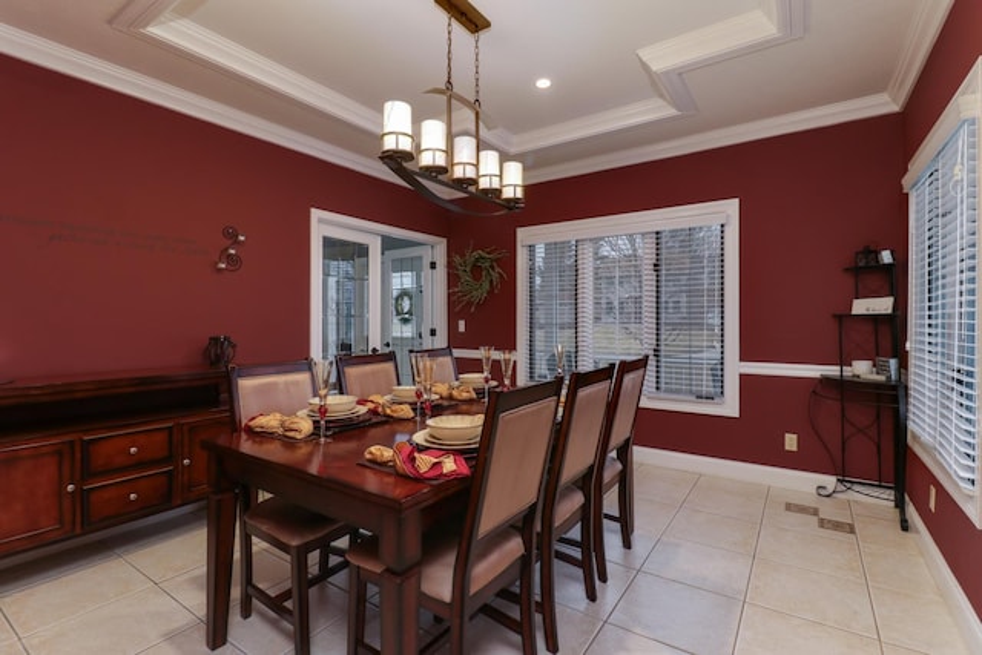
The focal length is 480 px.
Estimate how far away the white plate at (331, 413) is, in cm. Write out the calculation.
Endpoints: (297, 414), (367, 410)
Physical size ≈ 30.6 cm
Apparent size = √((367 − 297)² + (414 − 410)²) = 70 px
Depth = focal length × physical size / apparent size = 480 × 30.6 / 70 = 209.8 cm
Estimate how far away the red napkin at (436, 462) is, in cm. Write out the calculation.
Endpoints: (393, 455), (470, 473)
Physical size ≈ 23.9 cm
Apparent size = √((470 − 393)² + (473 − 455)²) = 79 px
Depth = focal length × physical size / apparent size = 480 × 23.9 / 79 = 145.2 cm
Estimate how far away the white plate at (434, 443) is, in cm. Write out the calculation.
Endpoints: (411, 437), (478, 445)
Physical size ≈ 23.8 cm
Apparent size = √((478 − 411)² + (445 − 437)²) = 67 px
Depth = focal length × physical size / apparent size = 480 × 23.8 / 67 = 170.5 cm
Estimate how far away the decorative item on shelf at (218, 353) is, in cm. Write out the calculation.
Endpoints: (220, 334), (220, 367)
Physical size ≈ 22.3 cm
Apparent size = 367 − 334 = 33 px
Depth = focal length × physical size / apparent size = 480 × 22.3 / 33 = 324.4 cm
